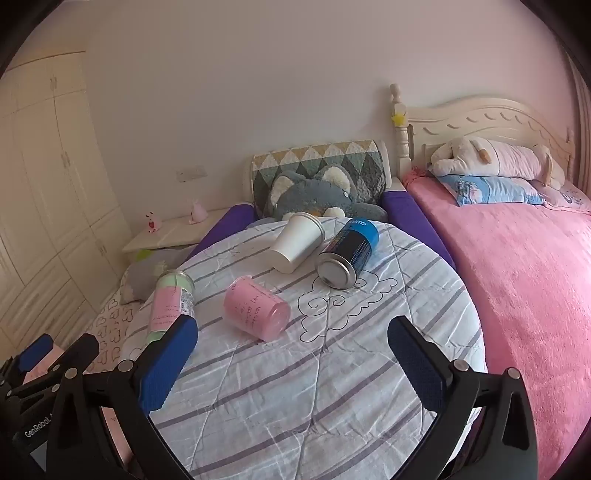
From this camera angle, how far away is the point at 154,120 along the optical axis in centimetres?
117.8

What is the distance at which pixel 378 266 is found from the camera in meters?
0.340

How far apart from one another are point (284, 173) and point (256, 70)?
2.135 feet

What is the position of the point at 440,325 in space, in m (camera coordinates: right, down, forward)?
(0.179, 0.087, 0.220)

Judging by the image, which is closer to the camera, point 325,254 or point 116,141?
point 325,254

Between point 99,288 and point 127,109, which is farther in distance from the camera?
point 99,288

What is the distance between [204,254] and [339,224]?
1.004 ft

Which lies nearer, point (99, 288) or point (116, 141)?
point (116, 141)

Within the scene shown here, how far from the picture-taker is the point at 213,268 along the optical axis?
0.430 m

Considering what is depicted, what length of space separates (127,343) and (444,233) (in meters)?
0.890

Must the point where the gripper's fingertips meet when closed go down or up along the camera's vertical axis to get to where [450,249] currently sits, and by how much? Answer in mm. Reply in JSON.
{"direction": "up", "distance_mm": 49}

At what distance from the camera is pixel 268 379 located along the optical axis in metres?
0.221

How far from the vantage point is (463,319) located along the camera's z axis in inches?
8.47

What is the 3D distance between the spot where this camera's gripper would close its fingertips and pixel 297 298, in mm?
196

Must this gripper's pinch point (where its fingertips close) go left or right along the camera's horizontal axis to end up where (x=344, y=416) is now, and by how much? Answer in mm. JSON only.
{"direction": "right", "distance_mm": 49}

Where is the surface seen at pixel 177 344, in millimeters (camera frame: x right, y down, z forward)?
(-49, 39, 84)

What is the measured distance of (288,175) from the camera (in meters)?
1.015

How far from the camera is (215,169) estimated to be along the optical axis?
1.330m

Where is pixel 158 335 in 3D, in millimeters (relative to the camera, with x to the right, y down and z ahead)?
(-162, 100, 230)

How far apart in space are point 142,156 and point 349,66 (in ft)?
5.018

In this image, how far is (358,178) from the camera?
0.989 metres

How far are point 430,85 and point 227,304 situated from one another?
136.5cm

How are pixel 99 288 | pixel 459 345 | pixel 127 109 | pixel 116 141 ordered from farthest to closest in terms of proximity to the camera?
pixel 99 288
pixel 116 141
pixel 127 109
pixel 459 345

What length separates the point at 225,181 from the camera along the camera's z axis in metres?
1.365

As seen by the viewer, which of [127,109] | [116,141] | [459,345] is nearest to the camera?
[459,345]

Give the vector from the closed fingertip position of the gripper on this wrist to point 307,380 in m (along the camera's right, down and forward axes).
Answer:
(0.016, 0.097, 0.084)

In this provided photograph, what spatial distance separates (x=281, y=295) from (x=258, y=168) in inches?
36.94
